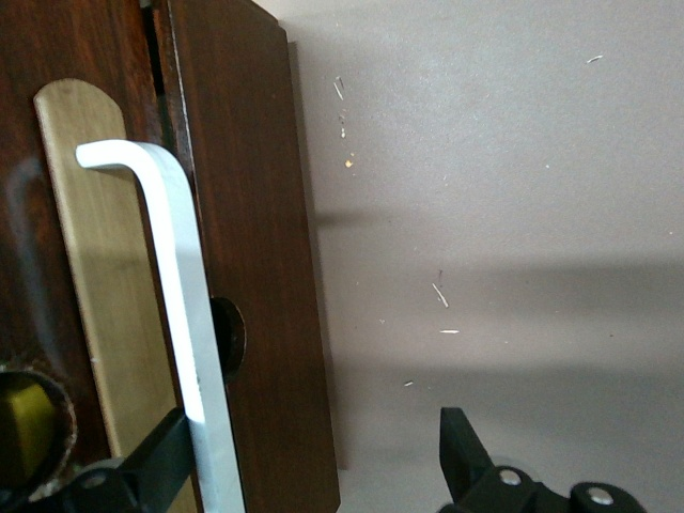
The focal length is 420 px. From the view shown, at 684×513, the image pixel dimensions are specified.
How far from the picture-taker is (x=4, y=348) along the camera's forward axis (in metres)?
0.111

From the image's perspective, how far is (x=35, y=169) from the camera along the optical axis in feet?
0.396

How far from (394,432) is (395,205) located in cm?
15.7

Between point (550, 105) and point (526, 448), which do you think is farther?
point (526, 448)

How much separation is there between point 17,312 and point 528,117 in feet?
0.776

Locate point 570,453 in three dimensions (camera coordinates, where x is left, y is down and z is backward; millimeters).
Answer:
(-136, 117, -249)

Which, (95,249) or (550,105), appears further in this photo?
(550,105)

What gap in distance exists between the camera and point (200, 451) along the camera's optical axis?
138 mm

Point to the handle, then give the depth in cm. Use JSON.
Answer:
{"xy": [175, 299], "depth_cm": 12.9}

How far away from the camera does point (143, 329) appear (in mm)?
151

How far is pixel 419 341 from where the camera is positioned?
0.269m

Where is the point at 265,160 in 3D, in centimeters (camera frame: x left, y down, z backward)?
(4.3, -5.4, -22.5)

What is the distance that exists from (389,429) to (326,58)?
24.9cm

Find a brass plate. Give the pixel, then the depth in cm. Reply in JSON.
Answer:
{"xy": [102, 267], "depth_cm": 13.7}

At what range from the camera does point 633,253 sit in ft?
0.710

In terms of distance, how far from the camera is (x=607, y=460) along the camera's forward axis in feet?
0.792

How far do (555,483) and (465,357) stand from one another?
96mm

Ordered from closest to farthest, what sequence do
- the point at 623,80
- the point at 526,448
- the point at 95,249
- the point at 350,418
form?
the point at 95,249
the point at 623,80
the point at 526,448
the point at 350,418

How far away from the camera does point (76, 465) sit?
0.420 feet
